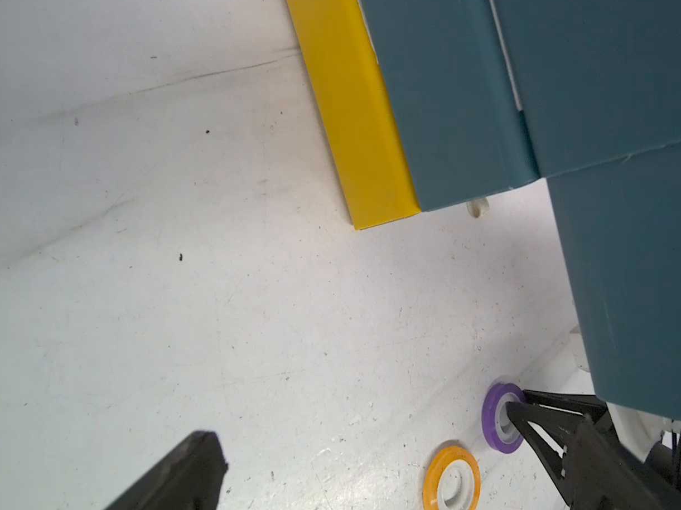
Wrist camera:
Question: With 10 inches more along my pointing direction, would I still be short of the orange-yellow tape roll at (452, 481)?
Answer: nope

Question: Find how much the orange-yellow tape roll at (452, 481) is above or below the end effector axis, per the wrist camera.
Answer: 8.6 inches down

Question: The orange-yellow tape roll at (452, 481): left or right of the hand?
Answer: right

